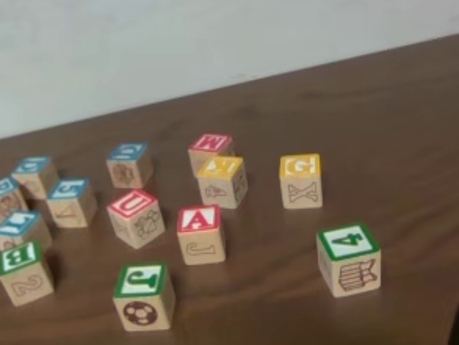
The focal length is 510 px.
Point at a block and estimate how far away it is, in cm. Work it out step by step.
Location: (348, 246)
Edges: (342, 228), (357, 292)
Size in pixels = sqrt((357 - 342)^2 + (292 - 228)^2) = 66 px
Real size ≈ 4.0 cm
Depth = focal length * real size / size in pixels = 510 * 4.0 / 66 = 30.9 cm
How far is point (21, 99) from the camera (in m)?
0.613
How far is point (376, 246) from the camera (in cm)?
30.0
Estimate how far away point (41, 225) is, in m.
0.407
